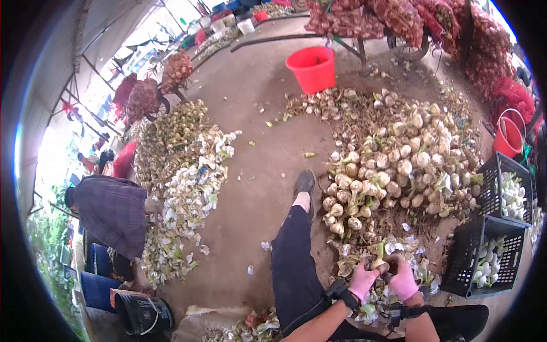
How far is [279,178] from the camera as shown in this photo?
89.0cm

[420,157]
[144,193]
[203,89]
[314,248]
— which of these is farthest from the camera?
[203,89]

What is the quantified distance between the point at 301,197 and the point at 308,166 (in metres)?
0.207

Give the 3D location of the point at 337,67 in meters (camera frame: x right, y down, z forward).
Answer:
(0.427, -0.790, 1.163)

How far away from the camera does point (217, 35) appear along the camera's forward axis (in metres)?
2.791

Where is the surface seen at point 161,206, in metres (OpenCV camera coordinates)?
(-0.986, 0.308, 1.135)

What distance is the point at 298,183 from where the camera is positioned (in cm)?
78.2

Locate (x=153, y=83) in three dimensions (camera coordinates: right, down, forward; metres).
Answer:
(-1.584, -1.038, 1.491)

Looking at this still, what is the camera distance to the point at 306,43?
57.76 inches

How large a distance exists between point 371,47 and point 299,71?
0.946m

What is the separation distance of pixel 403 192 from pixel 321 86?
0.781 metres

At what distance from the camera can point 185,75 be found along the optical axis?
1328 millimetres

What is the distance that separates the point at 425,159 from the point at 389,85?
2.256ft

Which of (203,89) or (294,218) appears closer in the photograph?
(294,218)

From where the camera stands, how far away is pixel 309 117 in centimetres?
100.5

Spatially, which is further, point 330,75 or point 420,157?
point 330,75

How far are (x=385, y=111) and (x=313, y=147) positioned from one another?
469 millimetres

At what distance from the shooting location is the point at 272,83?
1326 millimetres

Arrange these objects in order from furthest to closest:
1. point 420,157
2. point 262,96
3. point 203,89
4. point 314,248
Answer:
1. point 203,89
2. point 262,96
3. point 314,248
4. point 420,157

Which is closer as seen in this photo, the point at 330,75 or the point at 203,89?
the point at 330,75

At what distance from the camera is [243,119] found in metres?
1.204

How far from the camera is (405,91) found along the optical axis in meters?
0.858

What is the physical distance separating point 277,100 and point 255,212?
0.782 m
